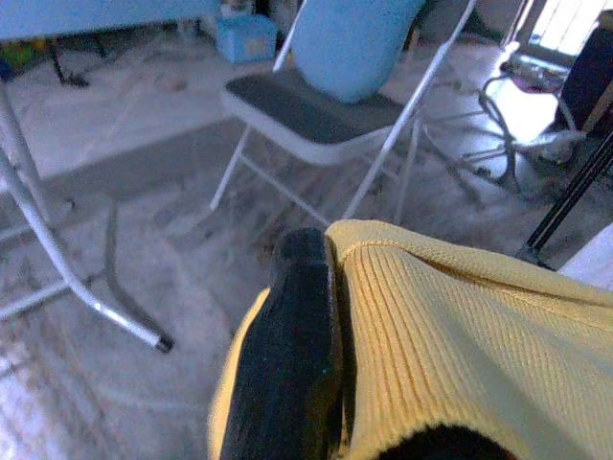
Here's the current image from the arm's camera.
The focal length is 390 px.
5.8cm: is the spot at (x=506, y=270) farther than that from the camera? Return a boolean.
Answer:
True
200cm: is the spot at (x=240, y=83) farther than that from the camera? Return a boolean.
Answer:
False
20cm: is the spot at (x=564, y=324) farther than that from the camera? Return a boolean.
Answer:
False
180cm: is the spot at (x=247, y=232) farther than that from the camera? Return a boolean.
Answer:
False
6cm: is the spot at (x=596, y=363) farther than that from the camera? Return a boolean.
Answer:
True
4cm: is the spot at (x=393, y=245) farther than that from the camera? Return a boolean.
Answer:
True
